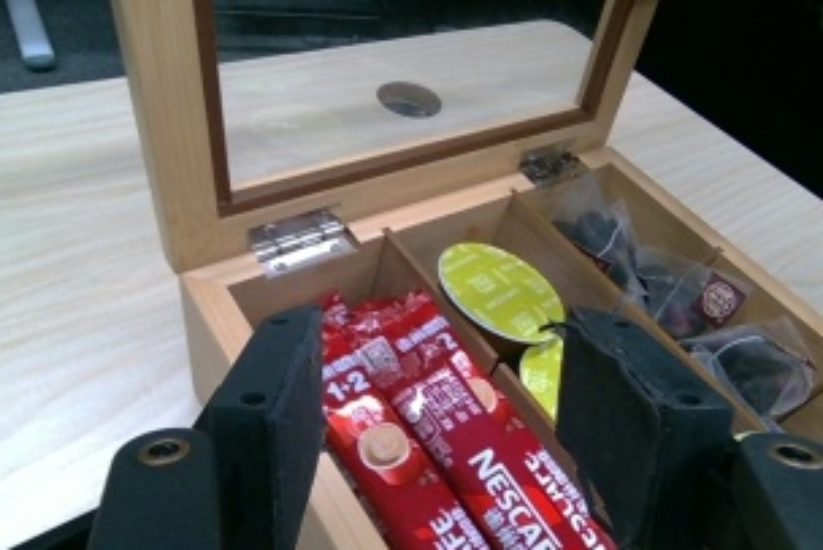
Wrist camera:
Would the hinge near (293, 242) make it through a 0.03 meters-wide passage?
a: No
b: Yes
b: Yes
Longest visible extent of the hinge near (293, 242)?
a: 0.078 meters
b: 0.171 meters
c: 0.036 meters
c: 0.036 meters
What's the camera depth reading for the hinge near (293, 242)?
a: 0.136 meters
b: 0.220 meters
b: 0.220 meters
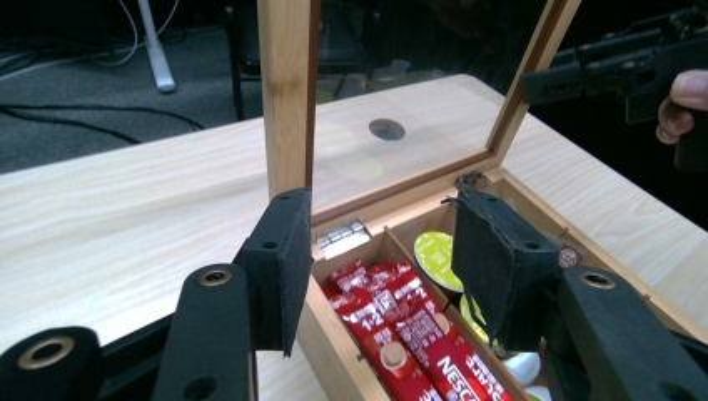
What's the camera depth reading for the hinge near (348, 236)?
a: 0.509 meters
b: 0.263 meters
b: 0.263 meters
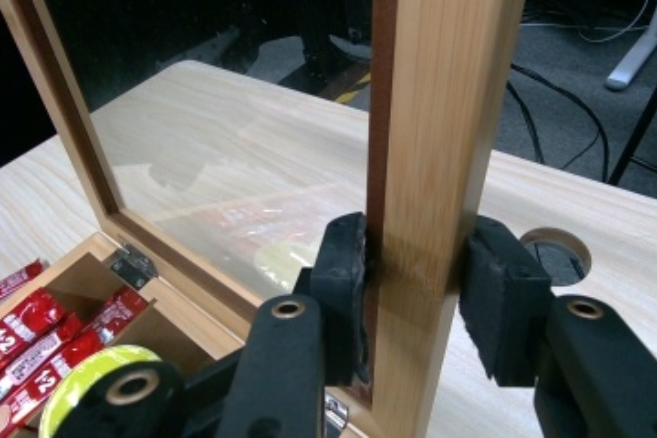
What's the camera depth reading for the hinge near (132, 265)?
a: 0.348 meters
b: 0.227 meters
b: 0.227 meters
